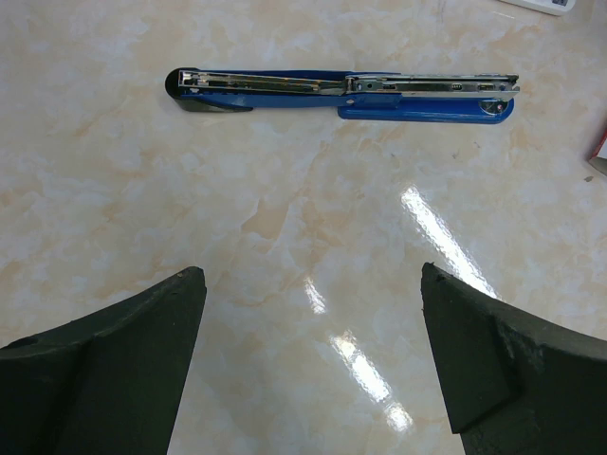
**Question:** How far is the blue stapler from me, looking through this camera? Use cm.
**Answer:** 31 centimetres.

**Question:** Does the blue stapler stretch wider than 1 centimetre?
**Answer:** Yes.

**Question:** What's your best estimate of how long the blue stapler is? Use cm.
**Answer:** 28 centimetres.

